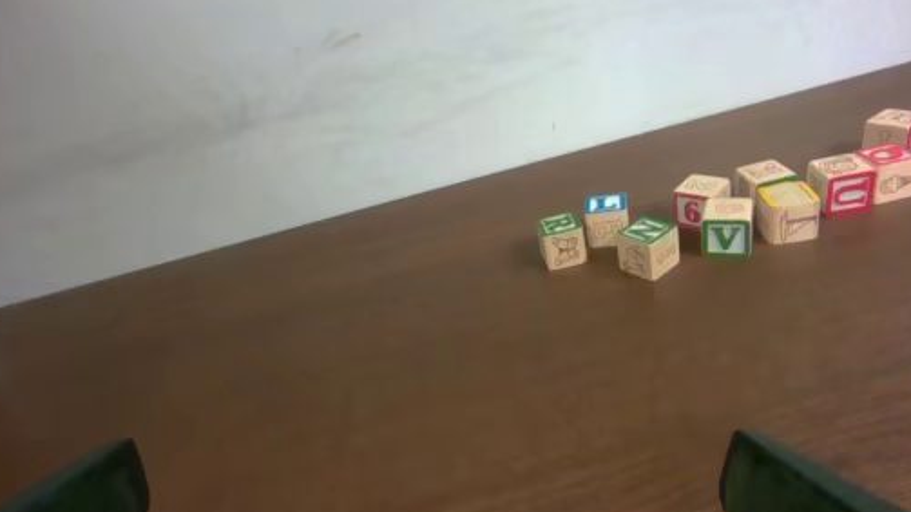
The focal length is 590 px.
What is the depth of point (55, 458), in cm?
39.9
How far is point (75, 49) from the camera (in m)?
0.527
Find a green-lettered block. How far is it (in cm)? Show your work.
Position in the image: (649, 246)
Edge pixels: (647, 218), (647, 279)
Apparent size = 279 - 218 = 61 px
Real size ≈ 4.3 cm
Depth = focal length * real size / apparent size = 590 * 4.3 / 61 = 41.6 cm
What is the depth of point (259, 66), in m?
0.548
